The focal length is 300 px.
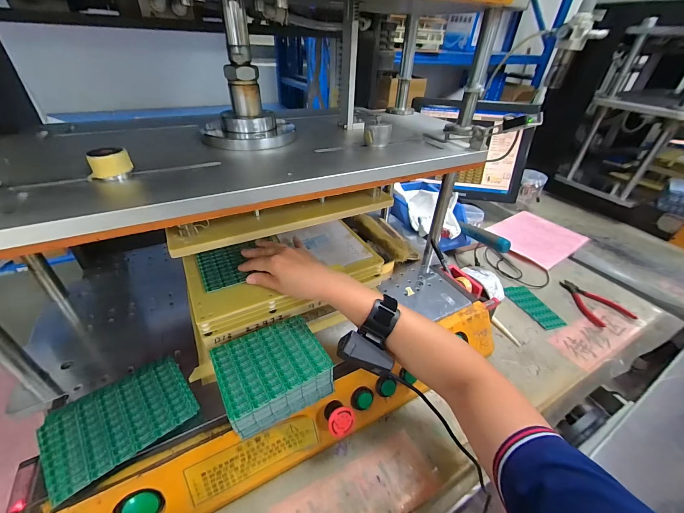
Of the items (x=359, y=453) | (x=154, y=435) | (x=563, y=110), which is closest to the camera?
(x=154, y=435)

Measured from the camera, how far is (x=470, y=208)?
933mm

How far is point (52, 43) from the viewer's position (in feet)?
4.151

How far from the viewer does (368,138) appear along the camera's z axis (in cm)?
42.0

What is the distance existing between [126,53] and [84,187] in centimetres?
163.9

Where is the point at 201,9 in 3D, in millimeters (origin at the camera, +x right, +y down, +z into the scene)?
(-233, -409, 491)

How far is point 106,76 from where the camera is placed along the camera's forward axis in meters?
1.427

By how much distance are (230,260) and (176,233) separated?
0.139 meters

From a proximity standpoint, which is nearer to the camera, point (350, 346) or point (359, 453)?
point (350, 346)

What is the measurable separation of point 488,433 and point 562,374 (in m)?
0.337

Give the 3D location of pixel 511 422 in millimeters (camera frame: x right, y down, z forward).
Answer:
(178, 174, 311)

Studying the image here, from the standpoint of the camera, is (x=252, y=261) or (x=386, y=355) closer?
(x=386, y=355)

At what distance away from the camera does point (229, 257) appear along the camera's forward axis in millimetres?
479

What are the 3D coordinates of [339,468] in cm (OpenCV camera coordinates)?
(-0.4, 28.8, 40.2)

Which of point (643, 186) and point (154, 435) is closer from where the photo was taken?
point (154, 435)

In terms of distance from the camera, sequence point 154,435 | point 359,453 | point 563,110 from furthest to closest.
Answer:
1. point 563,110
2. point 359,453
3. point 154,435

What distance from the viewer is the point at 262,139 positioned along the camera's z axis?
423 mm

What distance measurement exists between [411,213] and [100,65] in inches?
65.41

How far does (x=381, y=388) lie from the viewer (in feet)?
1.437

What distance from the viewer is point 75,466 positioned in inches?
11.94

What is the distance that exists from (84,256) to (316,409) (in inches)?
20.64

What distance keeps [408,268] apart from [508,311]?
0.239m

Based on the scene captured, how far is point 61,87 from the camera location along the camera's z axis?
1.361m
